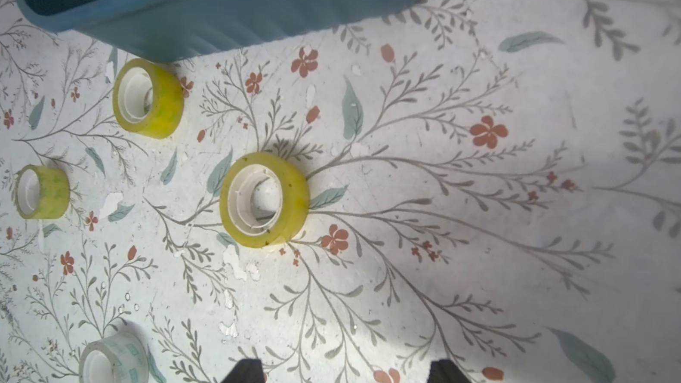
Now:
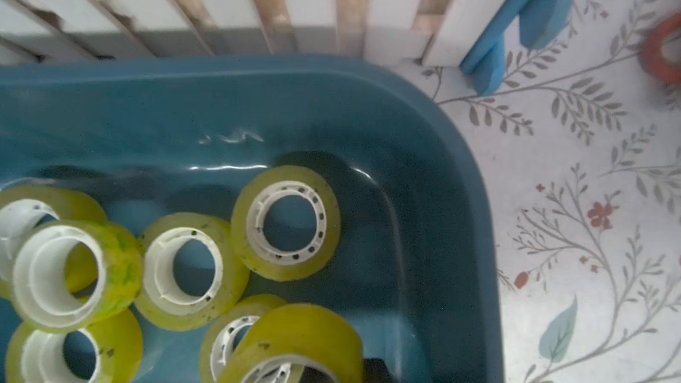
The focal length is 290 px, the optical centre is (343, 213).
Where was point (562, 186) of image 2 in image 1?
out of view
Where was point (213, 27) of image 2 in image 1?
out of view
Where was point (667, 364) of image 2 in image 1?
out of view
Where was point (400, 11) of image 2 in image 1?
out of view
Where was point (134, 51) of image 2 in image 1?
out of view
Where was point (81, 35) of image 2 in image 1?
out of view
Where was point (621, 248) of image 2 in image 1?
out of view
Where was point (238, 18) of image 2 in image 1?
out of view
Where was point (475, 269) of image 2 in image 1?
moved
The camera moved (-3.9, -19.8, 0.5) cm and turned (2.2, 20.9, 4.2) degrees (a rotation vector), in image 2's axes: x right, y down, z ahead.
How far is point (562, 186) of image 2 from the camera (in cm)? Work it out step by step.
Match in image 1: out of view, so can't triangulate
Estimated depth ≈ 14.9 cm
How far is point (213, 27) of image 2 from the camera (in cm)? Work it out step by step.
Match in image 1: out of view, so can't triangulate
Estimated depth ≈ 12.6 cm
